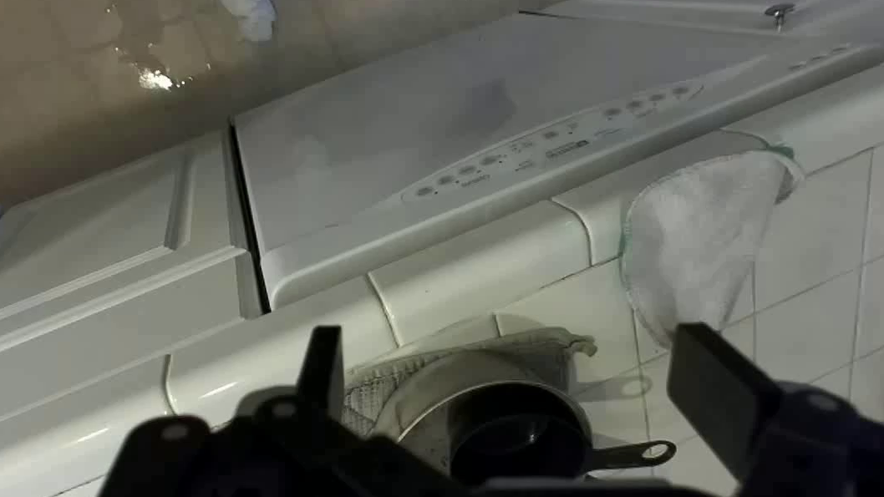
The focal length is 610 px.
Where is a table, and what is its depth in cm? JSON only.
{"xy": [480, 272], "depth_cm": 43.3}
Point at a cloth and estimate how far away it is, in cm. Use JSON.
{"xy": [700, 221], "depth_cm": 44.4}
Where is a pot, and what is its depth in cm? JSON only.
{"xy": [434, 384], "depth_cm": 43.0}
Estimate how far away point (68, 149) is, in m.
1.21
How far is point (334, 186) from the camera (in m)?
0.66
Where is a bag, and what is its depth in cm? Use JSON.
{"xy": [371, 403], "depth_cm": 44.9}
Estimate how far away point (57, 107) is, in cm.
117.0
